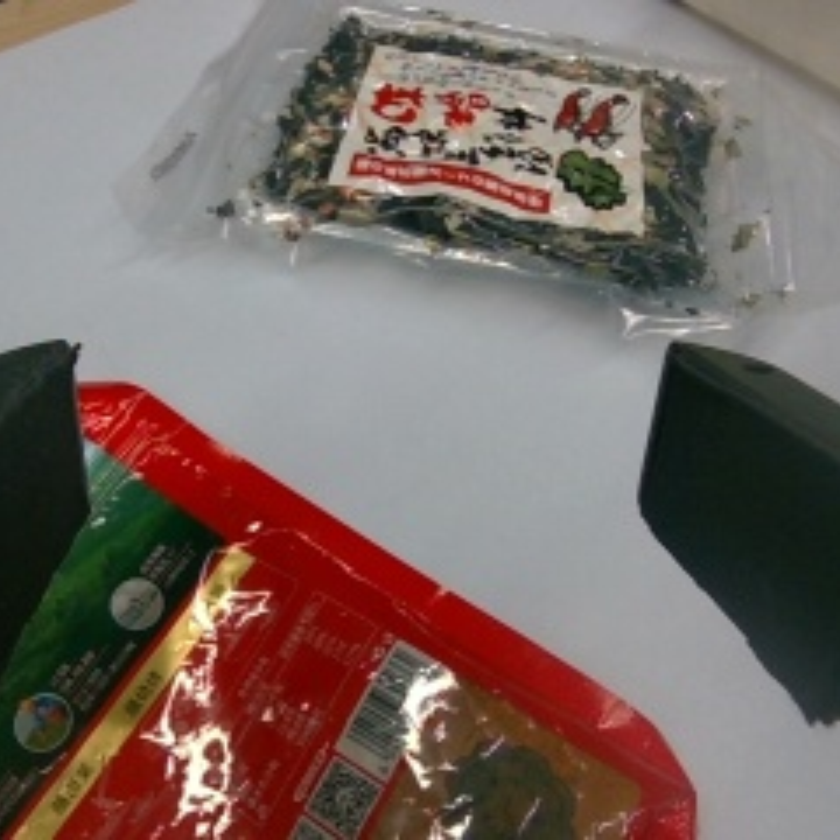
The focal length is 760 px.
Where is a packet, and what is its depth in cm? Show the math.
Location: (435, 134)
Endpoints: (185, 104), (777, 217)
Span in the image = √((777 - 185)² + (217 - 104)²) = 603 px
Actual span ≈ 24.3 cm
Depth = focal length × actual span / span in the image = 760 × 24.3 / 603 = 30.6 cm
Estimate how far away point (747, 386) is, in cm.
8.7
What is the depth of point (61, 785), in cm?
18.3
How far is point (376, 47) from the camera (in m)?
0.342
